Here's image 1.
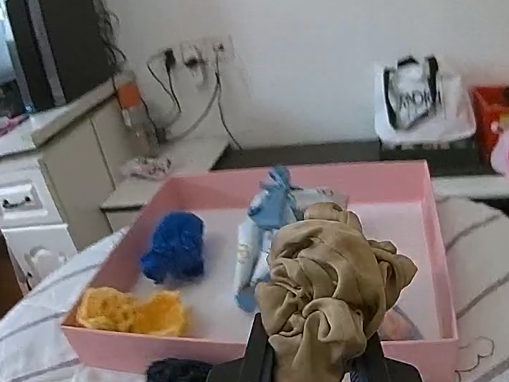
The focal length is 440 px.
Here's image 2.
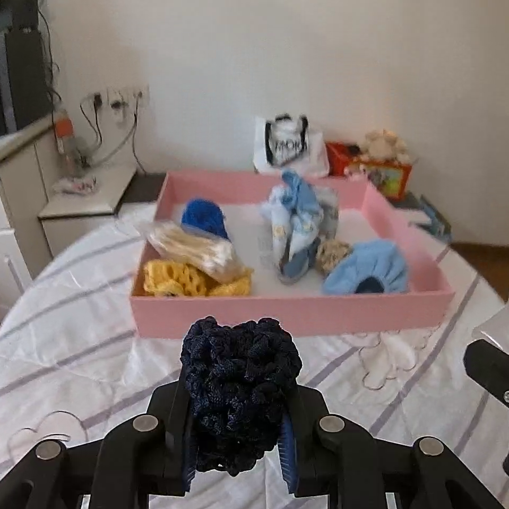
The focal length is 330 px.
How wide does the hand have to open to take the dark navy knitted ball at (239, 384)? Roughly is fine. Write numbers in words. three centimetres
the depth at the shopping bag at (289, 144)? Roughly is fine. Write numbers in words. one hundred twenty-three centimetres
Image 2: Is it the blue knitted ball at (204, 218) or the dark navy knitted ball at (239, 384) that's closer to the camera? the dark navy knitted ball
